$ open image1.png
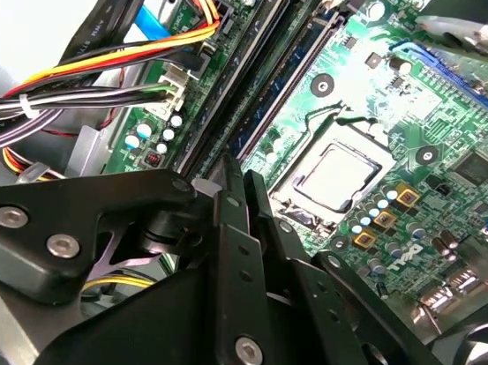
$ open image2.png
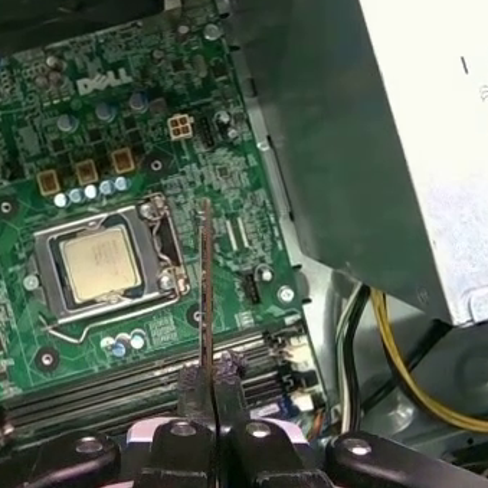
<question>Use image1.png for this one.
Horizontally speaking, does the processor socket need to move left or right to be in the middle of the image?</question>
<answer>Left</answer>
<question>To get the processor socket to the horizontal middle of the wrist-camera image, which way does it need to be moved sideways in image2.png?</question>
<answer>Right</answer>
